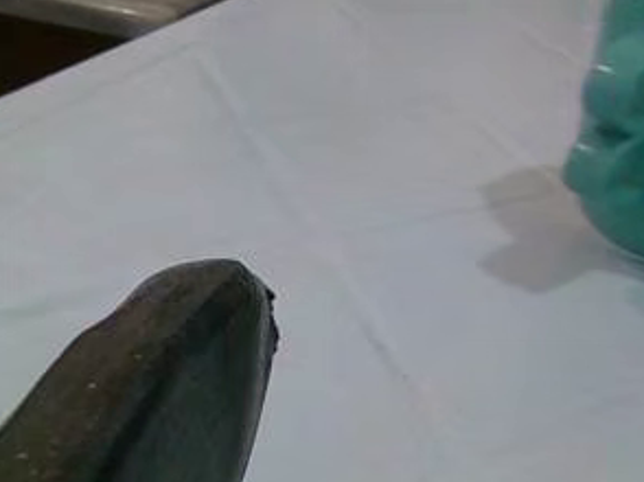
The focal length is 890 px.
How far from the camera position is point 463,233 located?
1.072 feet

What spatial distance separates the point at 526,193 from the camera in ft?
1.17

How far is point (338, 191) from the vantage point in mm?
349

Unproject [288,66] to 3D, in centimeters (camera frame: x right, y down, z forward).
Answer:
(-1.6, -9.1, 47.2)

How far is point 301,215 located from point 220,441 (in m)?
0.25

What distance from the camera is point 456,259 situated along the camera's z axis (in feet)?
1.01

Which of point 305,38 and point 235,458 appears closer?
point 235,458

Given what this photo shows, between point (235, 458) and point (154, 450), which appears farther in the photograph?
point (235, 458)

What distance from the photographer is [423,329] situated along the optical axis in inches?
10.70

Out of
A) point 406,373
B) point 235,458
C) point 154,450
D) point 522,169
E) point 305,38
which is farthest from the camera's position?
point 305,38

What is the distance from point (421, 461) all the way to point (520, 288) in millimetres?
93

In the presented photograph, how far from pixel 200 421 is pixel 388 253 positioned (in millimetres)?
232

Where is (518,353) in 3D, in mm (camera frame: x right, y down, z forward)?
(60, 34, 264)

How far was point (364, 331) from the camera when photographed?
10.60 inches

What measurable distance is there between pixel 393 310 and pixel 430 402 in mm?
45

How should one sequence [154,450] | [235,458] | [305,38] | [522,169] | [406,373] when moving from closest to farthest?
[154,450] → [235,458] → [406,373] → [522,169] → [305,38]

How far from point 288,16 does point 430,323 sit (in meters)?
0.33

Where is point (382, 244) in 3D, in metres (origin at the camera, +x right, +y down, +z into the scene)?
(0.022, 0.001, 0.315)

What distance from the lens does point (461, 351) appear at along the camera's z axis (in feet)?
0.86

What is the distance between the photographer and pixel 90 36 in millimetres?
556

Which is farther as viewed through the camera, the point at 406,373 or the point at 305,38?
the point at 305,38

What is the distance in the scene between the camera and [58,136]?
0.38m

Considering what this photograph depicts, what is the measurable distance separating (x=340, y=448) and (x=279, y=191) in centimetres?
14.1
